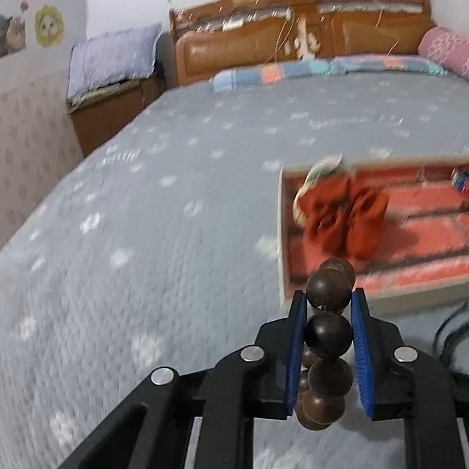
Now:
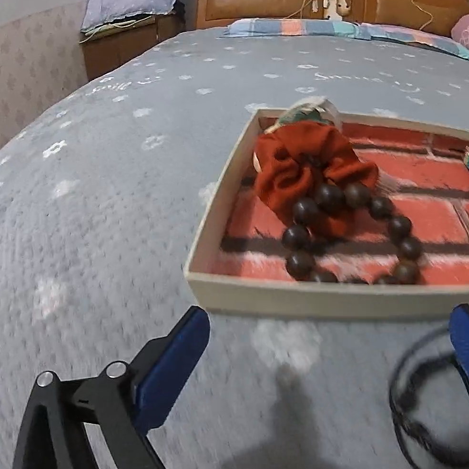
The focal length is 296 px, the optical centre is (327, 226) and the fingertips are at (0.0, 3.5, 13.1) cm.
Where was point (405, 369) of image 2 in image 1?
[440, 340]
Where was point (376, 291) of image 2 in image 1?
[409, 292]
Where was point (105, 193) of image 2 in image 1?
[168, 256]
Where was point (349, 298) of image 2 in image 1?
[392, 300]
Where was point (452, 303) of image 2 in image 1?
[461, 290]
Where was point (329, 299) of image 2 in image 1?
[380, 301]
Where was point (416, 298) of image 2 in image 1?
[437, 291]
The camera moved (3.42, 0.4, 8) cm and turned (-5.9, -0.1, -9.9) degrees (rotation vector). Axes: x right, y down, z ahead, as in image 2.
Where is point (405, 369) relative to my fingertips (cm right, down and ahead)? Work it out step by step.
Same point in image 1: (440, 340)
Lens distortion: noticeable, but triangulation still works here
Corrected for the turn = (440, 340) rotated by (5.9, 0.1, 9.9) degrees = (419, 323)
Shift in y = 323 − 369 = -46 px
Pixels from centre = 323 − 226 = 97 px
Depth = (focal length × move down − pixels from centre × move ahead) / shift = (296 × 0.4 − 97 × 8) / (-46) = (118.4 − 776) / (-46) = -657.6 / (-46) = 14.3 cm
Right of the camera ≈ 4.2 cm
Down from the camera ≈ 7.8 cm
Offset = (right, down, depth) − fingertips = (4.2, 7.8, 14.3) − (0.0, 3.5, 13.1) = (4.2, 4.3, 1.2) cm
Is that point where the fingertips would close? no
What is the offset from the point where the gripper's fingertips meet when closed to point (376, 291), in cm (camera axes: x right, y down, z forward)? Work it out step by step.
Same point in image 1: (409, 292)
Lens distortion: too large to triangulate
Estimated depth ≈ 14.8 cm
Right of the camera ≈ 2.5 cm
Down from the camera ≈ 3.4 cm
Offset = (right, down, depth) − fingertips = (2.5, 3.4, 14.8) − (0.0, 3.5, 13.1) = (2.5, -0.1, 1.7) cm
Is that point where the fingertips would close? no
